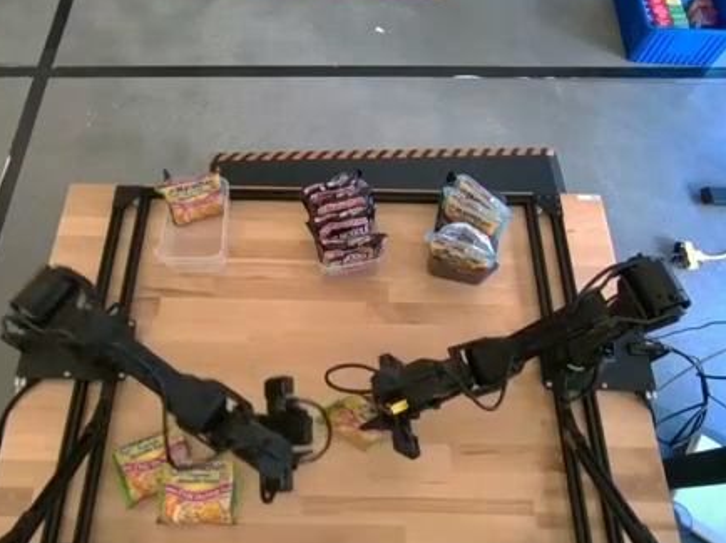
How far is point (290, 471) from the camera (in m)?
0.82
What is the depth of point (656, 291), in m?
0.67
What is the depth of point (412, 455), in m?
0.84
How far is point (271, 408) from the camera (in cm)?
87.5
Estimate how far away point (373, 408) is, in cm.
93.7
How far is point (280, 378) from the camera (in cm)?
87.3
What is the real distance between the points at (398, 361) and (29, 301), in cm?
58.8
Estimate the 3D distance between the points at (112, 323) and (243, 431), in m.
0.23
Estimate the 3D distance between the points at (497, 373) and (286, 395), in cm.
32.9
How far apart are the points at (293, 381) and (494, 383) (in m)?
0.32
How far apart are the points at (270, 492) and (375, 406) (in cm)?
23.2
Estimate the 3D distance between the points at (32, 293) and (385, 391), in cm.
51.4
